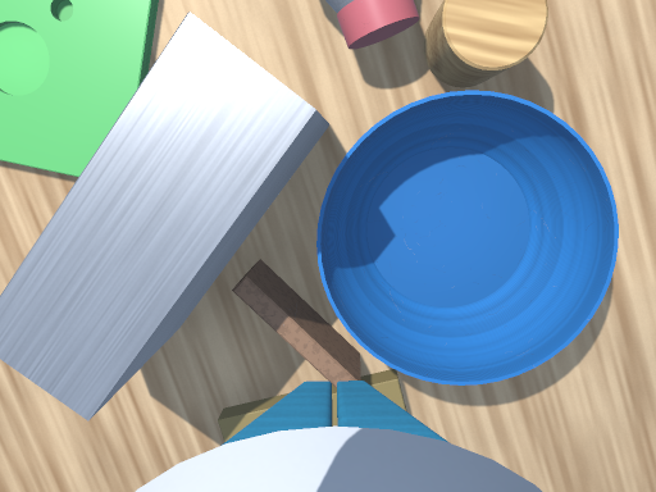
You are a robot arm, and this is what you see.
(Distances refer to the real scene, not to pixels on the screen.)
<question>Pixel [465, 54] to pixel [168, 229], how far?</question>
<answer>0.114 metres.</answer>
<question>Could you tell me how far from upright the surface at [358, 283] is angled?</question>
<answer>30 deg.</answer>
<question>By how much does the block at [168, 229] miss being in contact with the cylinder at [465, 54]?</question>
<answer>0.049 metres.</answer>
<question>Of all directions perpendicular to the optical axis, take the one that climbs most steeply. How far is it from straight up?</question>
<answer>80 deg.</answer>
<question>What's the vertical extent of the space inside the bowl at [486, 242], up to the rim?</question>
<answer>0.041 metres.</answer>
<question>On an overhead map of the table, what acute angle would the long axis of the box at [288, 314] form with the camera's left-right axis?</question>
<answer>44 deg.</answer>
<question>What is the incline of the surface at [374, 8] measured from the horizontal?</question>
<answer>6 deg.</answer>
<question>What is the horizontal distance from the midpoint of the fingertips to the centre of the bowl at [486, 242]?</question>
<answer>0.049 metres.</answer>
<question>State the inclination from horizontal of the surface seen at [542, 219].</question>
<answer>55 deg.</answer>
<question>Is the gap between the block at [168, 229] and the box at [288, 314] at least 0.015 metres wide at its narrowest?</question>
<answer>Nope.</answer>
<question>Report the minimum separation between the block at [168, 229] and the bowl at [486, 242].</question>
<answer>0.014 metres.</answer>
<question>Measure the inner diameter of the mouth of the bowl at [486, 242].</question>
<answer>0.108 metres.</answer>
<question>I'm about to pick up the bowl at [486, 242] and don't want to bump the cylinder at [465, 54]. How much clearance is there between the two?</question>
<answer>0.006 metres.</answer>
